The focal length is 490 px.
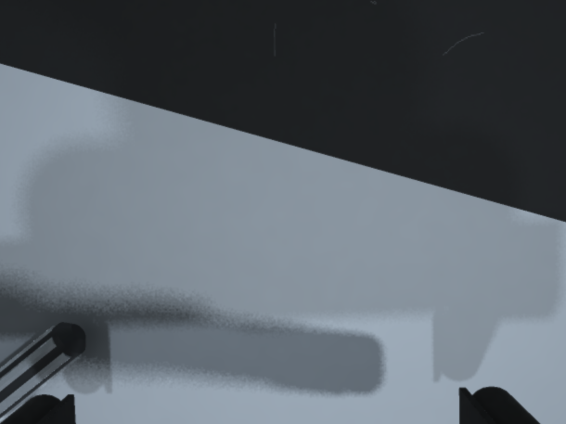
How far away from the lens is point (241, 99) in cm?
15.7

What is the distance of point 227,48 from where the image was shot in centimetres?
15.6

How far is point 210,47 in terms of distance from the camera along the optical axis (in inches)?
6.14

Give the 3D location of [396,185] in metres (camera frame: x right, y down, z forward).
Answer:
(0.036, -0.009, 0.158)

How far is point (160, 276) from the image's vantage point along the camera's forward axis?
0.523ft

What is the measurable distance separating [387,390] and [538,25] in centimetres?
12.7

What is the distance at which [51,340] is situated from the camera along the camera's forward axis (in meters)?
0.15

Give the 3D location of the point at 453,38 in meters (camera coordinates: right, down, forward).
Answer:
(0.054, -0.055, 0.156)

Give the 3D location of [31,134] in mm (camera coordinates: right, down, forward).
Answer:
(-81, -25, 157)

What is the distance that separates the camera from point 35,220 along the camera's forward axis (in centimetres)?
15.8

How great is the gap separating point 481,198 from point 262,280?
0.08 meters

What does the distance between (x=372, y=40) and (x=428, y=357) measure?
10.4 cm

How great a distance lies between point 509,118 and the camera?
15.7 centimetres

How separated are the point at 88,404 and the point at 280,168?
100 millimetres

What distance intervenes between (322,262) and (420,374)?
0.162 feet

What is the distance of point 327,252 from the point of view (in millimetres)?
159

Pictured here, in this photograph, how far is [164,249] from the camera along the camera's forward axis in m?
0.16

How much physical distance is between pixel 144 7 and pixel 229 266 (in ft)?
0.28
